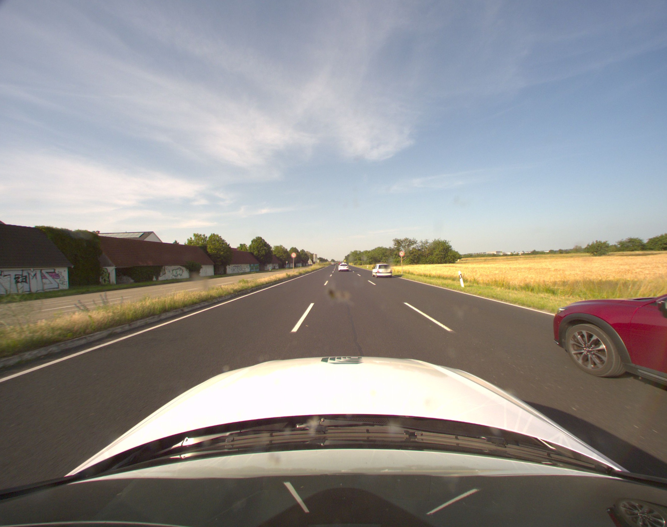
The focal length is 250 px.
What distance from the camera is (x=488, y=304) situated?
877 centimetres

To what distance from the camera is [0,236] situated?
22.7m

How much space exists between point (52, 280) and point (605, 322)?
3868 centimetres

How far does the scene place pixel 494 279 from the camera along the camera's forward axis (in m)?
15.9

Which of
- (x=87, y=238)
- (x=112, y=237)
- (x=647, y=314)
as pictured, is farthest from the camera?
(x=112, y=237)

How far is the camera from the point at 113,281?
3153 cm

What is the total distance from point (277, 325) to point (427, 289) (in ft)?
32.3

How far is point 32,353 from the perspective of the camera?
417cm

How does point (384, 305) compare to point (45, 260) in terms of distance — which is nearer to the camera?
point (384, 305)

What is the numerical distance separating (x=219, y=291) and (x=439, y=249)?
67.2 meters

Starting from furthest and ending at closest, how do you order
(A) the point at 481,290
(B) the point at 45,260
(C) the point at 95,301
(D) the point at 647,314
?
(B) the point at 45,260, (A) the point at 481,290, (C) the point at 95,301, (D) the point at 647,314

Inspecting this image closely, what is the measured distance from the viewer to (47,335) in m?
4.64

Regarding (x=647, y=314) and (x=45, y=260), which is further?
(x=45, y=260)

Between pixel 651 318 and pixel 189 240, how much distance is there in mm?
66224

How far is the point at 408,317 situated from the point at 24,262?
34441 millimetres

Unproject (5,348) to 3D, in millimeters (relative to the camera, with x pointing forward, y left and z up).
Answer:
(4057, 5401, -1383)

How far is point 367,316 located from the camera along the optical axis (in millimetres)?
7067

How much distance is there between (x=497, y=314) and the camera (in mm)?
7055

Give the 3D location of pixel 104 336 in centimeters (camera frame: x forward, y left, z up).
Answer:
(541, 507, -159)

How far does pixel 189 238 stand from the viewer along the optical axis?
57.8 meters

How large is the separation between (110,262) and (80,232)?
4592 millimetres

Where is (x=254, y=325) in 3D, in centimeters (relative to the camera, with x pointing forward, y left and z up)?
(632, 211, -157)
